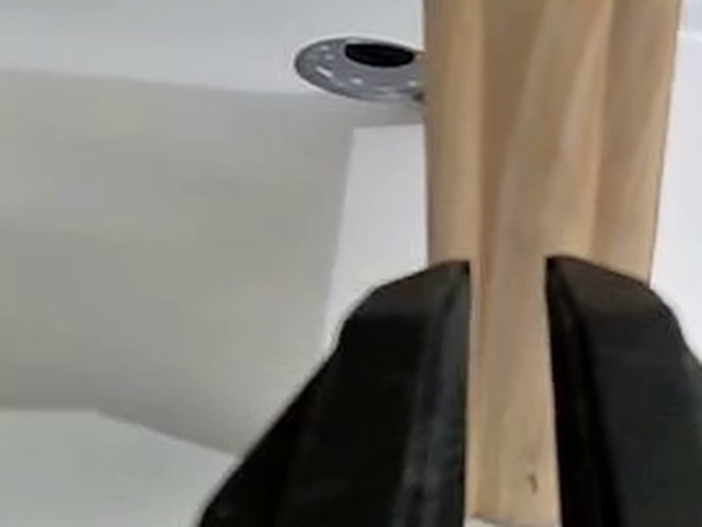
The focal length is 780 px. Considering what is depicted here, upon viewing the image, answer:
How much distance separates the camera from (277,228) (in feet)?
0.772

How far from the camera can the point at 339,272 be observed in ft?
0.718

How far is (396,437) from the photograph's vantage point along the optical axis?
65mm

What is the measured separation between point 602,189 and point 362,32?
28.7 cm

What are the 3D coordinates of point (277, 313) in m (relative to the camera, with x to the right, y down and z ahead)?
(-0.018, 0.013, 0.202)

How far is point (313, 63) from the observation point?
34.9 centimetres

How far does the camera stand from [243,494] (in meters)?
0.067

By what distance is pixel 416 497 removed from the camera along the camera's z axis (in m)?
0.060

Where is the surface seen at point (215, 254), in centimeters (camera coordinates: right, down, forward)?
(-3.6, -0.2, 22.2)

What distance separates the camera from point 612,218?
0.125 m

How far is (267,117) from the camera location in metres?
0.298

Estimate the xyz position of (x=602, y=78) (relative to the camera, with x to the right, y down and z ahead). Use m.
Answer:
(0.039, -0.029, 0.117)

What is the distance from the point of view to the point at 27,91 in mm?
297
